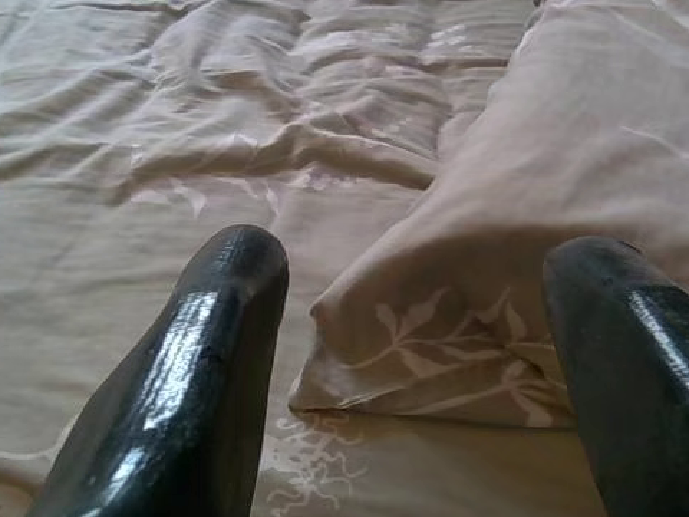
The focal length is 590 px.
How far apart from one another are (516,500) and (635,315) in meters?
0.28

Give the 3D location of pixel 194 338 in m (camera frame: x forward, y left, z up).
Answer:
(0.066, 0.017, -0.009)

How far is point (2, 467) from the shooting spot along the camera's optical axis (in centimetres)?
32.1

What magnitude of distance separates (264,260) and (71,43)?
586 millimetres

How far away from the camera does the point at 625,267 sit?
8.0 cm

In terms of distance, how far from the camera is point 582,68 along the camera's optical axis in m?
0.38

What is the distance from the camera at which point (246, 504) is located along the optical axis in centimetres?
8.1

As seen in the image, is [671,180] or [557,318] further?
[671,180]

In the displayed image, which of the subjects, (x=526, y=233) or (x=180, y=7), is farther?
(x=180, y=7)

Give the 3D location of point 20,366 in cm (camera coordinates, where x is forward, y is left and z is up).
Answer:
(35.6, 19.4, -6.5)

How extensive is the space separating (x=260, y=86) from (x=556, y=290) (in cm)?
48.0

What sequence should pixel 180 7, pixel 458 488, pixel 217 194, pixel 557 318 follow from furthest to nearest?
pixel 180 7, pixel 217 194, pixel 458 488, pixel 557 318

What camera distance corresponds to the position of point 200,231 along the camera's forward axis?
427 millimetres

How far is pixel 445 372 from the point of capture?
0.33 metres

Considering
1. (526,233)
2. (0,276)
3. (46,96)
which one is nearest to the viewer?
(526,233)

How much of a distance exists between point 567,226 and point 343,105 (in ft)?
0.95

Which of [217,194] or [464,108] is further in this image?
[464,108]

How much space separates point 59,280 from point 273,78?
267mm

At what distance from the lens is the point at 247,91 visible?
528 millimetres

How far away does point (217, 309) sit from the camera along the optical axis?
7.1 cm

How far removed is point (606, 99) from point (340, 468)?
277 mm

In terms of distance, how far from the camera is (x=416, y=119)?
518 millimetres

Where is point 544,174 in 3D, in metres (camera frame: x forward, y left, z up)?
(0.306, -0.109, 0.046)
